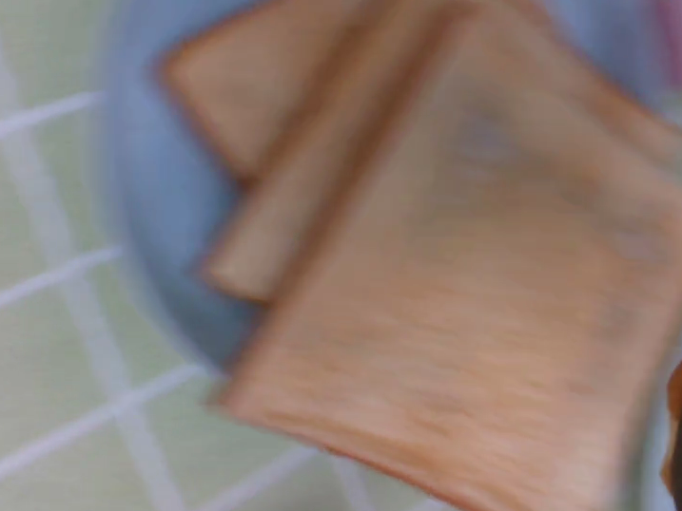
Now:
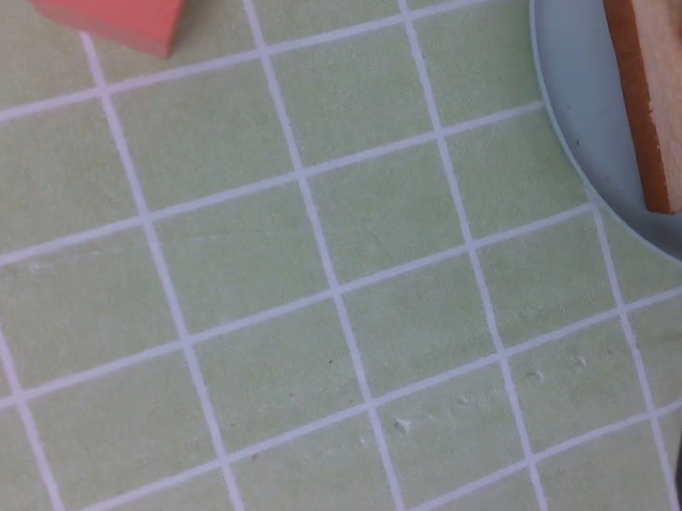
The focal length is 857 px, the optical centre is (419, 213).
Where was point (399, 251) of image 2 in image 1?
out of view
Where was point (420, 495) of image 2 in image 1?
out of view
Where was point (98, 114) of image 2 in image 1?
out of view
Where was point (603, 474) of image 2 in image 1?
out of view
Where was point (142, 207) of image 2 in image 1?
out of view
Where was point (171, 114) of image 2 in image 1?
out of view
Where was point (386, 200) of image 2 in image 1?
out of view
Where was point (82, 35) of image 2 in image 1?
out of view
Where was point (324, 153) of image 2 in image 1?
out of view
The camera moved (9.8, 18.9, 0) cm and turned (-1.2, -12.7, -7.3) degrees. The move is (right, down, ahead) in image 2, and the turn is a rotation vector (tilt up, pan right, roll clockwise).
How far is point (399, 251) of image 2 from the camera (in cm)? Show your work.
In image 1: out of view, so can't triangulate
Depth by eye ≈ 28.2 cm
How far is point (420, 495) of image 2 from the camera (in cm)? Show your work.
In image 1: out of view, so can't triangulate
Depth by eye ≈ 28.6 cm
